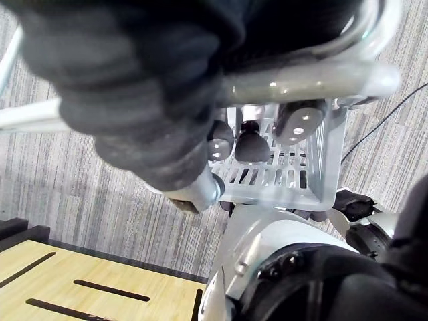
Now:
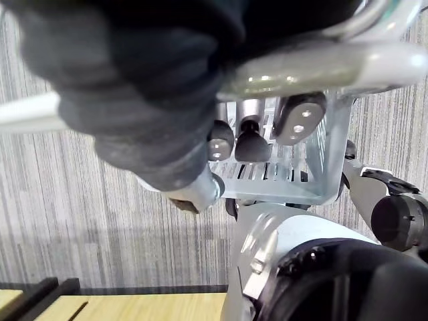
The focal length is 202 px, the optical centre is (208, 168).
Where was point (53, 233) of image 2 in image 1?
[40, 175]
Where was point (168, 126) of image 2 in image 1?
on the gripper
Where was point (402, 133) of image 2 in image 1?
[402, 179]
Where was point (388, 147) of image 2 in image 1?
[386, 188]
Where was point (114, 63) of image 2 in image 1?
on the gripper
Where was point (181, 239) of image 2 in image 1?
[168, 219]
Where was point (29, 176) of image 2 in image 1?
hidden
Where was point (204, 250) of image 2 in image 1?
[187, 236]
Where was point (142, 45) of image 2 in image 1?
on the gripper
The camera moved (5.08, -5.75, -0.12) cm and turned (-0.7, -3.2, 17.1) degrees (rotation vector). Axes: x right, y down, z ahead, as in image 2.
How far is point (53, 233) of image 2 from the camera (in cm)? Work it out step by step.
In image 1: (40, 175)
Lens distortion: small
With the camera's turn undone = (40, 175) rotated by (0.7, 3.2, -17.1) degrees = (67, 218)
Parallax in y = 218 - 233 = -15 px
Pixels from centre = 218 - 168 = 50 px
Depth = (focal length * move down - pixels from centre * move ahead) / parallax = (202 * (-5.75) - 50 * (-0.12)) / (-15) = (-1161.5 - (-6)) / (-15) = -1155.5 / (-15) = 77.0 cm
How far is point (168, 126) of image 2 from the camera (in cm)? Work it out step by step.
In image 1: it moves with the camera, so can't triangulate
Depth by eye ~ 6.0 cm
